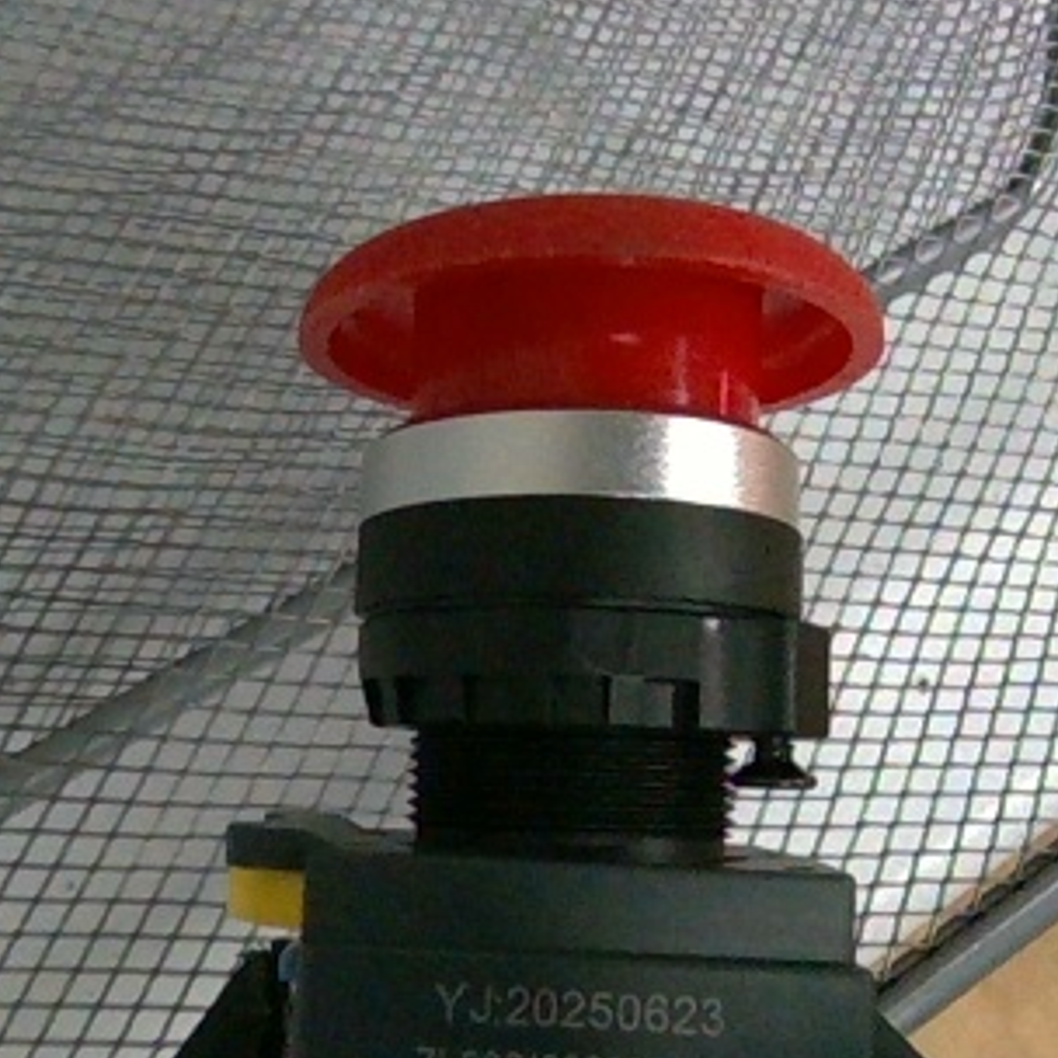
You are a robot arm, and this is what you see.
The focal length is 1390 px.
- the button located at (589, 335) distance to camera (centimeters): 8.0
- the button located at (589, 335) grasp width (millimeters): 12
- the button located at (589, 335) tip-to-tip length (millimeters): 33
